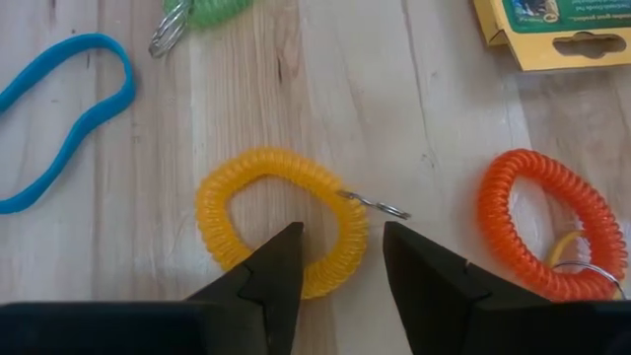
Which way is the green coil located at (207, 16) from the fingertips, left or right, and how far? Answer: Left 0.053m
How far do I need to slide sideways to line up with the yellow spiral coil located at (261, 162)? Answer: Left 0.029m
Along the direction of approach, how far does the green coil located at (207, 16) lie ahead of the tips? Answer: 0.040m
